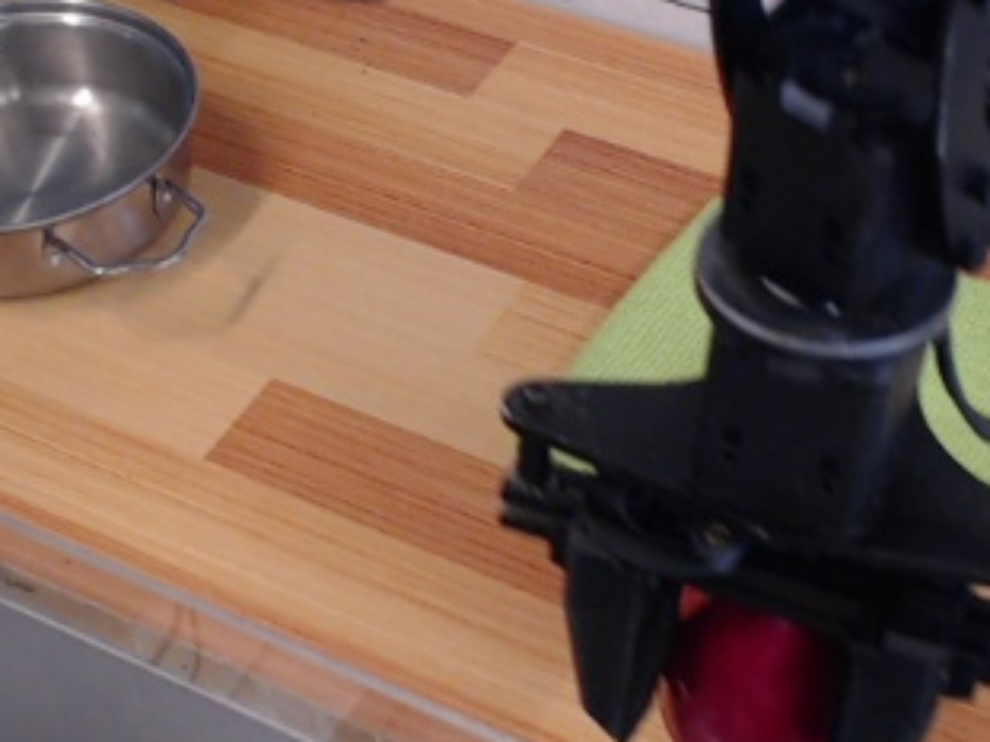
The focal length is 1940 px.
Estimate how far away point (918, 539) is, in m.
0.316
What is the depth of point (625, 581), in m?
0.335
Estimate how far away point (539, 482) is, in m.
0.347
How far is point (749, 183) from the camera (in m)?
0.286
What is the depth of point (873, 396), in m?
0.294
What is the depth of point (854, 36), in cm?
28.4
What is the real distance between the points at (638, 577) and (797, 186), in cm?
8.5
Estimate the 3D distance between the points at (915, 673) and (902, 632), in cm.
0.7
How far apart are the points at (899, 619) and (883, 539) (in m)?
0.019
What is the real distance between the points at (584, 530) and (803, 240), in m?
0.077
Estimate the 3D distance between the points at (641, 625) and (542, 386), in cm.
4.6
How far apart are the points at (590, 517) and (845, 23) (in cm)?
9.9
